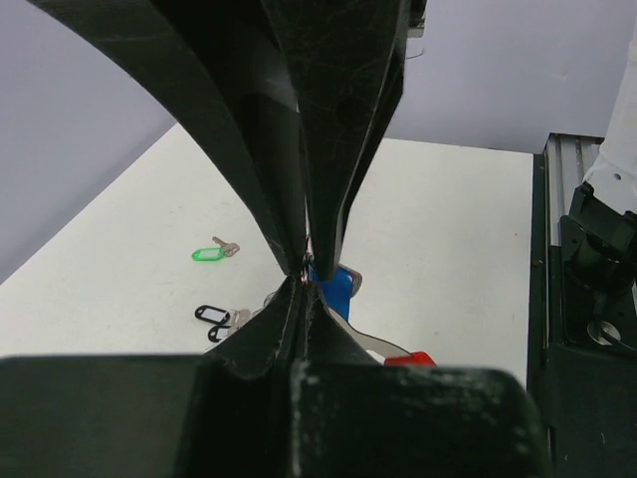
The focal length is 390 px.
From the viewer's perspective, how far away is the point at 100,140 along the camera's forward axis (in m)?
0.70

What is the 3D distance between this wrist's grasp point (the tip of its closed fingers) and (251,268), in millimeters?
397

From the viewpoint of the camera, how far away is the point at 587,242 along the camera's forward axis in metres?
0.42

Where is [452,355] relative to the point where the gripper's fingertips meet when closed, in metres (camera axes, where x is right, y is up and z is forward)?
(0.152, -0.103, 0.271)

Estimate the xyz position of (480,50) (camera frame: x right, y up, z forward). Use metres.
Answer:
(0.256, 0.301, 0.605)

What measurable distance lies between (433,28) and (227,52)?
24.96 inches

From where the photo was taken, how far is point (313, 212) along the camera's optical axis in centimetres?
11.8

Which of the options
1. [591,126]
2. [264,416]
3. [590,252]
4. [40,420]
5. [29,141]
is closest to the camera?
[40,420]

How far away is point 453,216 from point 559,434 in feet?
0.98

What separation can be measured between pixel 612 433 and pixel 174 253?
21.63 inches

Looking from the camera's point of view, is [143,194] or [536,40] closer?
[536,40]

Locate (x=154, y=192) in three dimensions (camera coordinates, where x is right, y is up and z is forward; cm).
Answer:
(-28.2, 8.8, 68.0)

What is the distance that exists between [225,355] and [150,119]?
83.3cm

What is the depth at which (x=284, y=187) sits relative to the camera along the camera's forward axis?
12.0 centimetres

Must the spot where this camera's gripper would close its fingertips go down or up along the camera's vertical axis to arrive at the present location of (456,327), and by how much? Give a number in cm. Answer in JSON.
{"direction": "down", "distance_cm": 7.8}

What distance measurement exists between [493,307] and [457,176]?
245 millimetres

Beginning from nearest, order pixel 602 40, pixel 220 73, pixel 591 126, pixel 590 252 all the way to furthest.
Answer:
pixel 220 73 → pixel 590 252 → pixel 602 40 → pixel 591 126

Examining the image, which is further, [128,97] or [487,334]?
[128,97]

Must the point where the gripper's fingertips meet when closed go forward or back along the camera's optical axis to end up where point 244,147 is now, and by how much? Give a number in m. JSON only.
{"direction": "back", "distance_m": 0.051}

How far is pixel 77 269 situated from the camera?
1.880 feet

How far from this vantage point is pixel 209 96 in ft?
0.28

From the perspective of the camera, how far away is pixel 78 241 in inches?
24.20

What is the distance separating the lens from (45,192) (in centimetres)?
62.4

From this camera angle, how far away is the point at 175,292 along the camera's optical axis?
1.715 ft

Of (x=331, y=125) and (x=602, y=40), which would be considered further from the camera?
(x=602, y=40)

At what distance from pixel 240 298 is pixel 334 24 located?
1.522ft

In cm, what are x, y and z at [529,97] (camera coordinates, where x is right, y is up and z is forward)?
(34.5, 23.7, 62.8)
